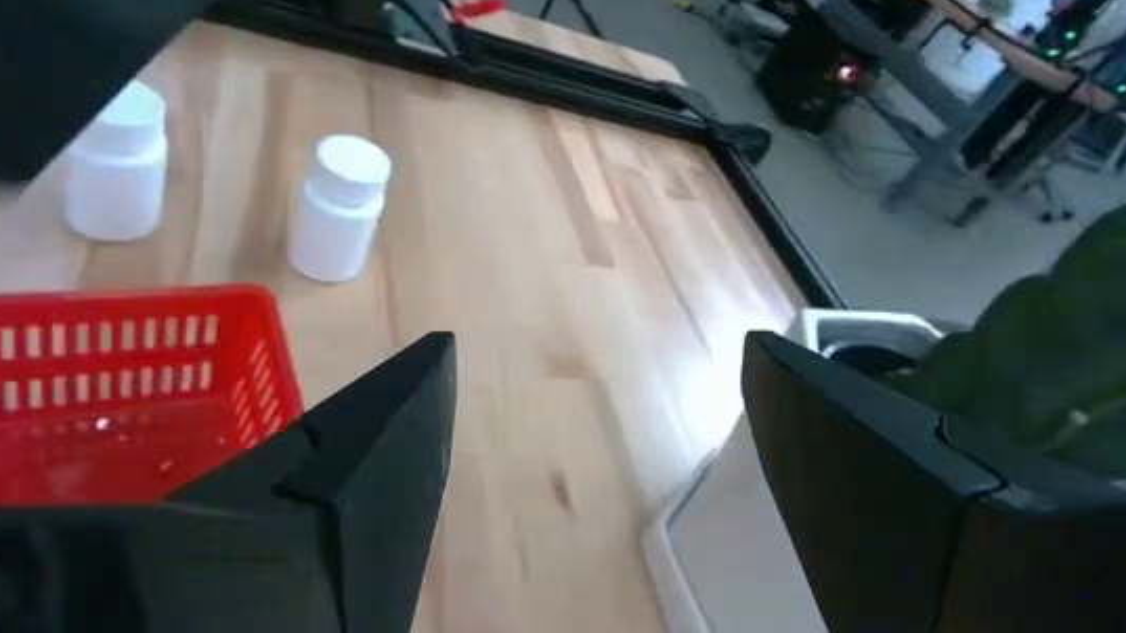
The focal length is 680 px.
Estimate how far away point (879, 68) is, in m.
3.371
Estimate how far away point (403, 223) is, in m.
0.418
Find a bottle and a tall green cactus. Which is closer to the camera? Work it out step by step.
Bottle: at (338, 206), depth ≈ 33.1 cm
Tall green cactus: at (1085, 369), depth ≈ 19.6 cm
Compare the depths: 19.6 < 33.1
Answer: tall green cactus
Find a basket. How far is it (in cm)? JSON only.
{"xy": [74, 399], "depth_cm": 25.5}
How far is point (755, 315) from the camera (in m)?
0.509
